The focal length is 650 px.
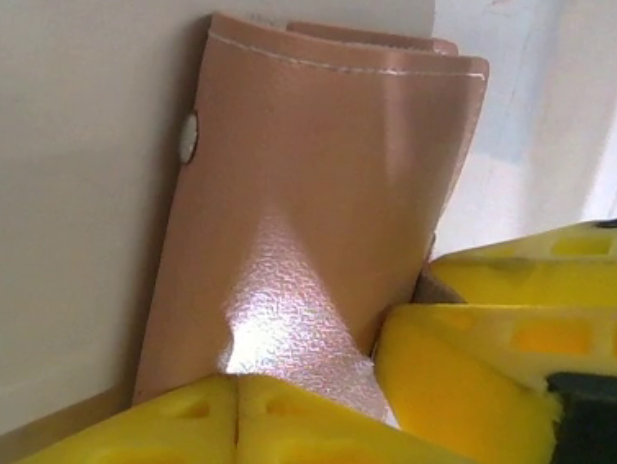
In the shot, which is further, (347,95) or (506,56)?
(506,56)

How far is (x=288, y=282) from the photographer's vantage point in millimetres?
93

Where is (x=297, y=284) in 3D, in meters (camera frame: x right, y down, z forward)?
(-0.002, 0.007, 0.095)

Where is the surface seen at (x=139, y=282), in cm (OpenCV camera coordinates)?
(-2.3, 0.7, 8.8)

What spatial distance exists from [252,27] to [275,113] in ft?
0.04

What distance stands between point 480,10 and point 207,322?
4.20 inches

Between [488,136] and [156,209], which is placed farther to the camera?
[488,136]

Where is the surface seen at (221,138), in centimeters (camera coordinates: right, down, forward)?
(-1.1, -1.1, 7.7)

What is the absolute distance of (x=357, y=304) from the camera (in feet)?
0.36

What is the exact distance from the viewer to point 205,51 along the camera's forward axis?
79mm

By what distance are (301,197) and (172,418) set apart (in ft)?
0.11

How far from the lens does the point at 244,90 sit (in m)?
0.07

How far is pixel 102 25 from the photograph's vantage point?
0.07 meters

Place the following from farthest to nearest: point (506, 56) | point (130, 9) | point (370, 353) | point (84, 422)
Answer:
point (506, 56) → point (370, 353) → point (84, 422) → point (130, 9)

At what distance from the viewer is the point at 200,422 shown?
77mm

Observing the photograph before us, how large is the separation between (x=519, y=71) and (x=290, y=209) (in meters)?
0.13

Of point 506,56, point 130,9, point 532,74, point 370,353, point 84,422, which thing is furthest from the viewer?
point 532,74

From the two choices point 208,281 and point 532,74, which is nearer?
point 208,281

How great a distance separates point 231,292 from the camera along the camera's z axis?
0.09m

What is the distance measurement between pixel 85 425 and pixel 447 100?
0.08m

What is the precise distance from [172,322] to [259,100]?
0.105 feet

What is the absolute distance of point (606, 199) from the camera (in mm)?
430

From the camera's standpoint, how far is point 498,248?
5.29 inches
